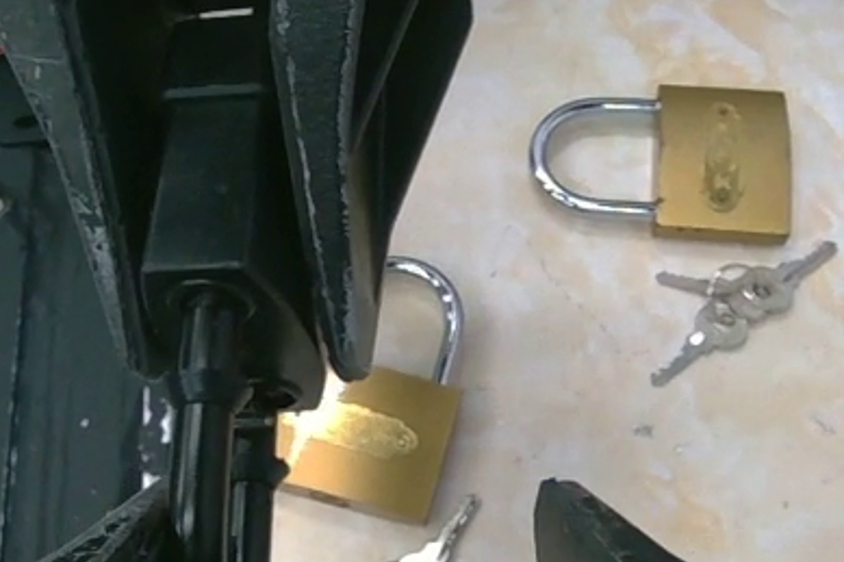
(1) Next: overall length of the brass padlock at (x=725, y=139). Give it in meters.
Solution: 0.098 metres
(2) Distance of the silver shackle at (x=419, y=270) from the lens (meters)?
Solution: 0.368 metres
